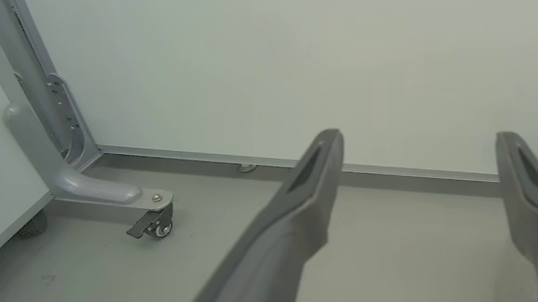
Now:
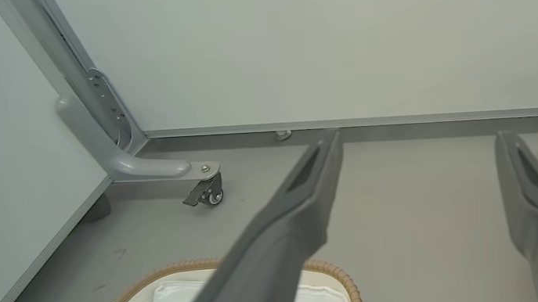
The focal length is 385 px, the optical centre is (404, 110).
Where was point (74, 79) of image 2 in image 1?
[30, 84]
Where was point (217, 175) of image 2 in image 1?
[168, 206]
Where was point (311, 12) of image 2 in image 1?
[295, 52]
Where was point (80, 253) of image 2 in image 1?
[4, 274]
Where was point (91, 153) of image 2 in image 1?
[34, 167]
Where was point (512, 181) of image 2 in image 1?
on the gripper
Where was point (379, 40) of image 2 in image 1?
[361, 89]
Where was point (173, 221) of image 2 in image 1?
[113, 250]
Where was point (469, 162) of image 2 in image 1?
[437, 223]
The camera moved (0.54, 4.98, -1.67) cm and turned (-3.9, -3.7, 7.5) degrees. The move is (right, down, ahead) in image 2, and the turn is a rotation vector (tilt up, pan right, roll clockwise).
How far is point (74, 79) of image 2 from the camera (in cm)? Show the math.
Same point in image 1: (30, 84)
Lens distortion: too large to triangulate
Depth ≈ 70.1 cm
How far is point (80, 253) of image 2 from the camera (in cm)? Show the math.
Same point in image 1: (4, 274)
Lens distortion: too large to triangulate
Depth ≈ 68.8 cm
